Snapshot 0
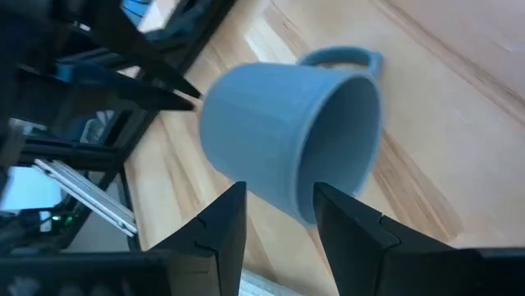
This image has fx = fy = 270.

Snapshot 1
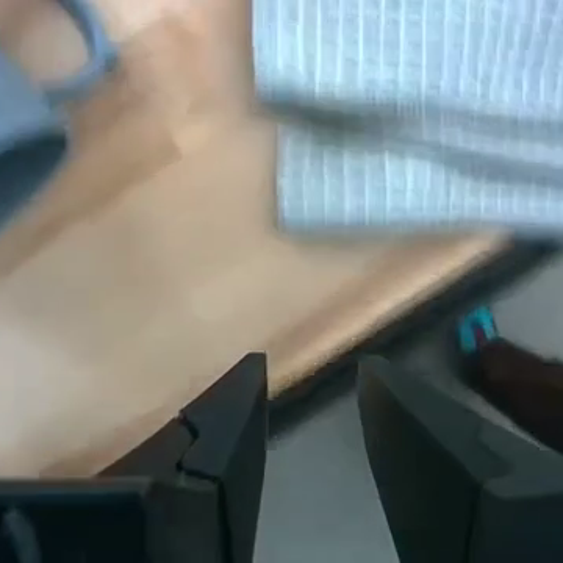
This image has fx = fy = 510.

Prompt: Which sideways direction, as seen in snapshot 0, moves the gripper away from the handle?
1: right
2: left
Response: 2

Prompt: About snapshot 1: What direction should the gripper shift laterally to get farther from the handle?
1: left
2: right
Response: 2

